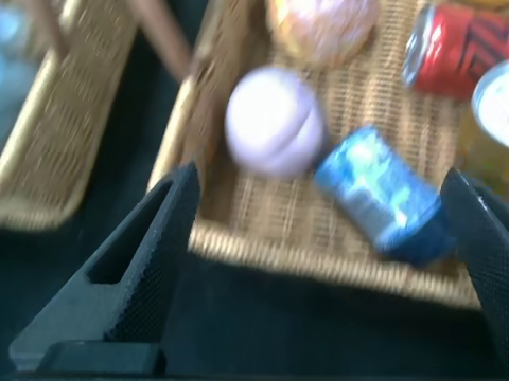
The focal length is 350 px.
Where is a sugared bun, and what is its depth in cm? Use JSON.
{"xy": [321, 28], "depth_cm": 22.0}
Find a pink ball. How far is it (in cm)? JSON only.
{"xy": [277, 131], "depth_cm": 19.9}
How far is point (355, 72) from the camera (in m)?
0.265
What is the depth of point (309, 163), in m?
0.222
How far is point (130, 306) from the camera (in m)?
0.077
